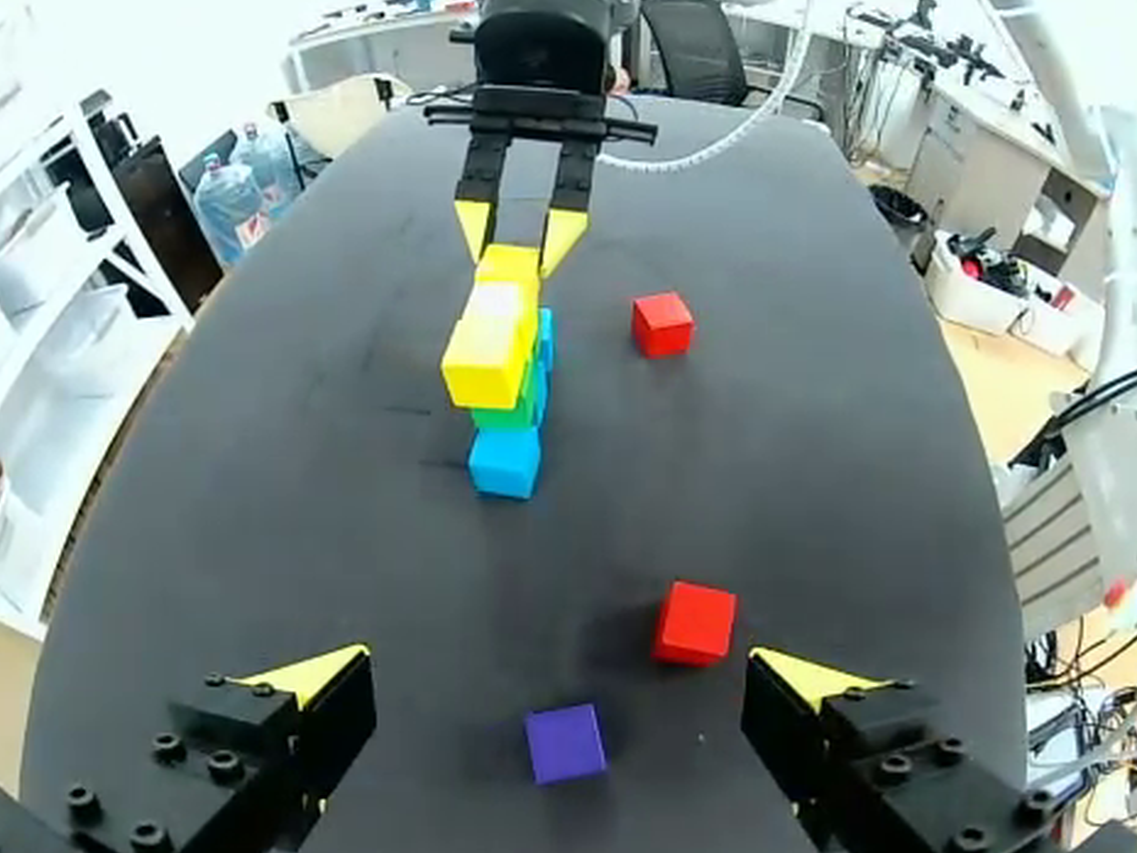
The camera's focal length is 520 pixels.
required jaw opening for the blue cube at (502, 463) (centimeters): 3.7
nearer of the red cube at (698, 614) and the blue cube at (502, 463): red cube
the purple cube at (563, 736) camera range (centimeters): 19.2
d(the purple cube at (563, 736), the blue cube at (502, 463)) (centimeters): 13.7
